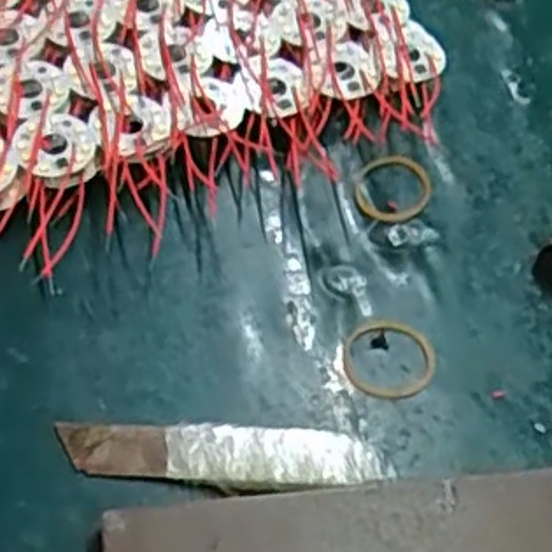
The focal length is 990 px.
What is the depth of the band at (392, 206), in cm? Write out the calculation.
Opposite edges: (352, 190), (432, 189)
Actual size parallel to the image plane ~ 3.2 cm
Size in pixels = sqrt((432 - 352)**2 + (190 - 189)**2) = 80 px
Depth = focal length * actual size / size in pixels = 990 * 3.2 / 80 = 39.6 cm
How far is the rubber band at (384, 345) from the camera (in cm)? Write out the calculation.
Opposite edges: (341, 360), (435, 360)
Actual size parallel to the image plane ~ 3.4 cm
Size in pixels = 435 - 341 = 94 px
Depth = focal length * actual size / size in pixels = 990 * 3.4 / 94 = 35.8 cm
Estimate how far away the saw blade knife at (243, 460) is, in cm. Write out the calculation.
Opposite edges: (67, 457), (382, 460)
Actual size parallel to the image plane ~ 10.4 cm
Size in pixels = sqrt((382 - 67)**2 + (460 - 457)**2) = 315 px
Depth = focal length * actual size / size in pixels = 990 * 10.4 / 315 = 32.7 cm
